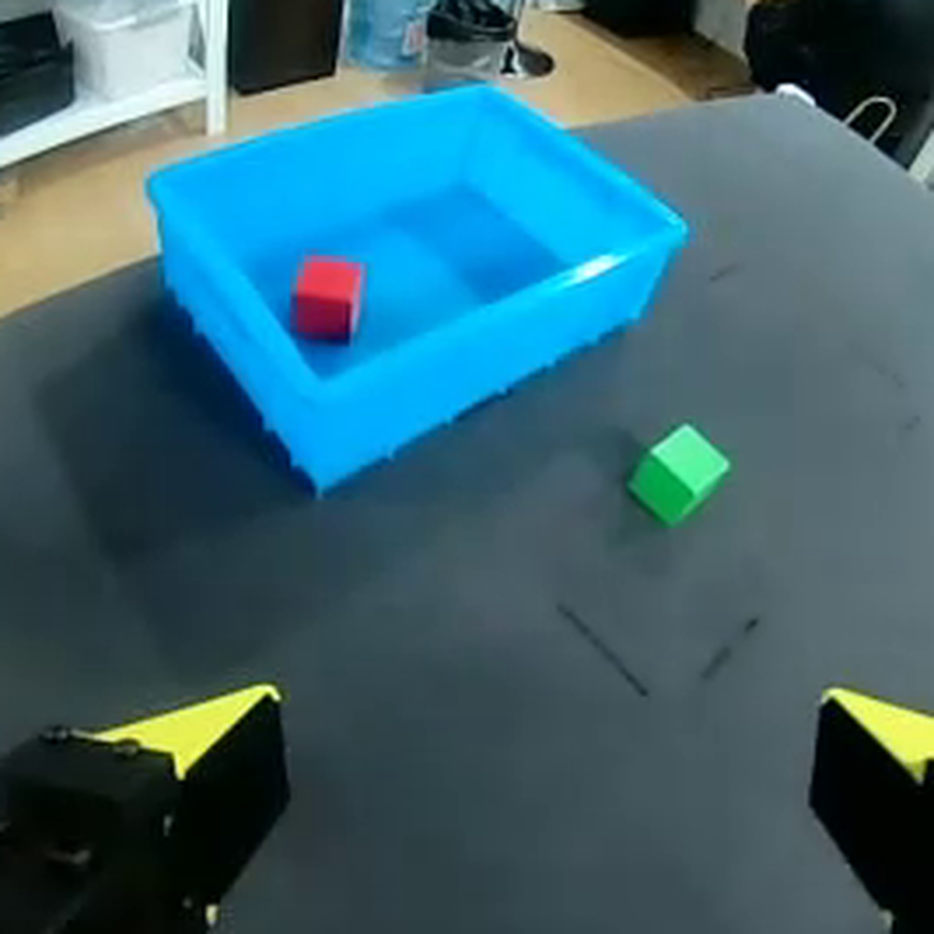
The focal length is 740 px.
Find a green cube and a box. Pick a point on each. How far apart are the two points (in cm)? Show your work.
Green cube: at (680, 473), depth ≈ 32.1 cm
Box: at (449, 365), depth ≈ 30.3 cm
Offset in the image plane ≈ 10.9 cm
Depth offset = 32.1 - 30.3 = 1.8 cm
Total distance = √(offset in the image plane² + depth offset²) = √(10.9² + 1.8²) = 11.0 cm
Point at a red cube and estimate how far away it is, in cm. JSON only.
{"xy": [327, 292], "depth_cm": 32.8}
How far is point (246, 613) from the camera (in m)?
0.262
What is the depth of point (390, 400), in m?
0.288
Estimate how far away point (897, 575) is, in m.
0.353
